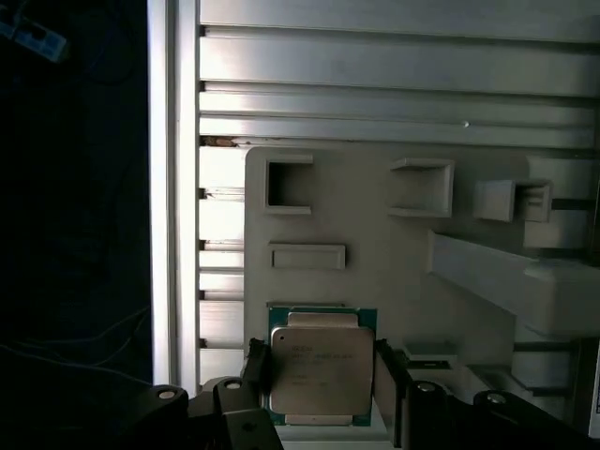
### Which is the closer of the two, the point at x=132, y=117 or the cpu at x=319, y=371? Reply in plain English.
Measured from the camera, the closer of the point at x=132, y=117 and the cpu at x=319, y=371 is the cpu at x=319, y=371.

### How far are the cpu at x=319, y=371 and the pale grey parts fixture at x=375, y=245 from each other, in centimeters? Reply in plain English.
The distance of the cpu at x=319, y=371 from the pale grey parts fixture at x=375, y=245 is about 14.7 cm.

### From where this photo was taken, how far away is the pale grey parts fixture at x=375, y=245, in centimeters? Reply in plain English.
Looking through the camera, the pale grey parts fixture at x=375, y=245 is about 28.3 cm away.

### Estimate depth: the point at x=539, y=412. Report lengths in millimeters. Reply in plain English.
The distance between the lens and the point at x=539, y=412 is 99 mm.

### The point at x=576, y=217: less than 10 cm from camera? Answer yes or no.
No.

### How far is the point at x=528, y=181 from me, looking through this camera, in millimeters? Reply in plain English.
Relative to the camera, the point at x=528, y=181 sits at a depth of 246 mm.

